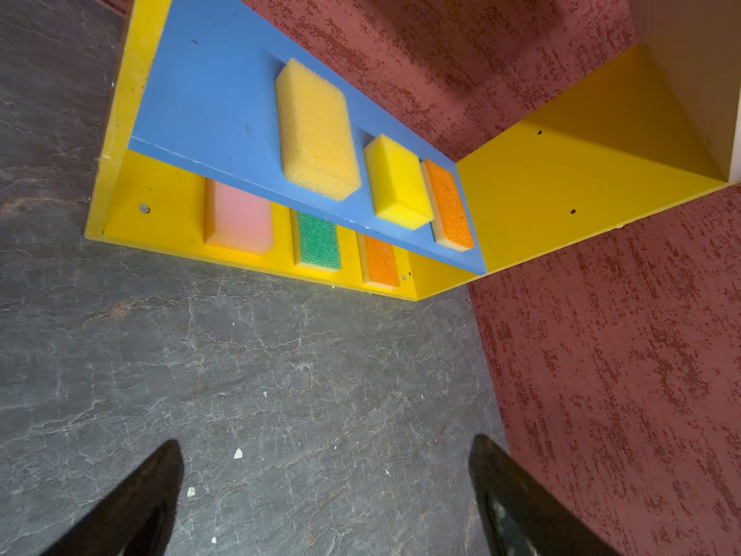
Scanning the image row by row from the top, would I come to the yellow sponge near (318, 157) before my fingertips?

Yes.

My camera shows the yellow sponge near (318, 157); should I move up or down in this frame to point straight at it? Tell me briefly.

Up.

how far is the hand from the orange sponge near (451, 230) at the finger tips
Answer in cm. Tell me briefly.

Around 36.9 cm, I'd say.

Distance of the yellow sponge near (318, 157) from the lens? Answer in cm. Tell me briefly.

Close to 26.2 cm.

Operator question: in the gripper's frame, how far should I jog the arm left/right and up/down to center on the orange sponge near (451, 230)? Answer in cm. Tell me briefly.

Shift 16.8 cm right and 4.5 cm down.

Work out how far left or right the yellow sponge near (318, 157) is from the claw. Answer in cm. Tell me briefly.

From here, 0.3 cm left.

